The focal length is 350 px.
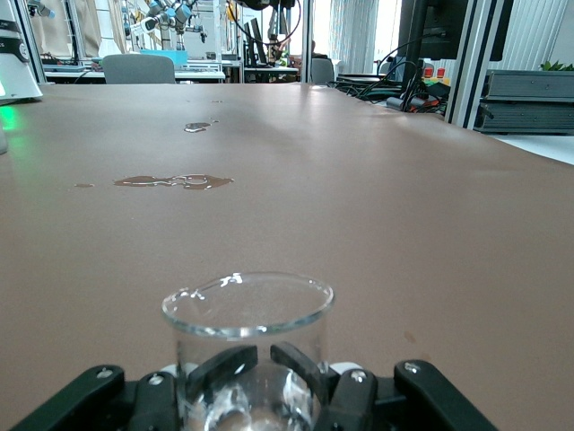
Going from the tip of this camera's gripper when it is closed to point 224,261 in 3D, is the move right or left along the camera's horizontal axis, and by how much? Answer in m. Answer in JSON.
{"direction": "left", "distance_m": 0.033}

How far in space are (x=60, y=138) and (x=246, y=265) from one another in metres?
0.494

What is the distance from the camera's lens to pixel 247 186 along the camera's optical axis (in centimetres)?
37.4

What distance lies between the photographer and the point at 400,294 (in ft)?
0.688

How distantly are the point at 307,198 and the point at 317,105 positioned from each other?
0.691 metres

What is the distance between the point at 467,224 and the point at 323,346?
9.10 inches

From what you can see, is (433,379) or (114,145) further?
(114,145)

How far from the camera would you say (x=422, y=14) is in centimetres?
111.0

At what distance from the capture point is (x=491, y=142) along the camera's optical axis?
0.558 m

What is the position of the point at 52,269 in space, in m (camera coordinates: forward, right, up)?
(0.224, -0.154, -0.035)

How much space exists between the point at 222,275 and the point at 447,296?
0.140 metres

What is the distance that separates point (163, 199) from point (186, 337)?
0.252m

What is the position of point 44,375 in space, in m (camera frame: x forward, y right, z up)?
(0.152, -0.108, -0.070)

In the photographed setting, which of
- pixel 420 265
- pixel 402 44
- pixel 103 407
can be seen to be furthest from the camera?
pixel 402 44

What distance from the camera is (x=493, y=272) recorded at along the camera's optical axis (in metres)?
0.233

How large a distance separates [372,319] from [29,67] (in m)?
1.105

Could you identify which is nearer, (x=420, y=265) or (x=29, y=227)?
(x=420, y=265)

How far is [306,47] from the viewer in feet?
5.303

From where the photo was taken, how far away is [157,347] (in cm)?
16.8

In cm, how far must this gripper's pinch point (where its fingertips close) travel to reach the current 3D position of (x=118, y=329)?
7.8

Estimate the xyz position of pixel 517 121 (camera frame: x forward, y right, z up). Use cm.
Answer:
(70.8, 47.0, 19.6)

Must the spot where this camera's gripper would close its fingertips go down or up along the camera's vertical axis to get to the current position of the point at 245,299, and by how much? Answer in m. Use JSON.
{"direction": "up", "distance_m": 0.025}

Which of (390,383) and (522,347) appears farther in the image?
(522,347)

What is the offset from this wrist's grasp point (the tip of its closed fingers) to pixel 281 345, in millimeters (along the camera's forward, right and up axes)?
(-56, 8, 20)

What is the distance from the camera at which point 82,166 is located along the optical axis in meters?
0.425

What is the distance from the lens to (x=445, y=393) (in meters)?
0.092

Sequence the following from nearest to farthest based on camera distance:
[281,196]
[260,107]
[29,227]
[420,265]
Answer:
[420,265]
[29,227]
[281,196]
[260,107]
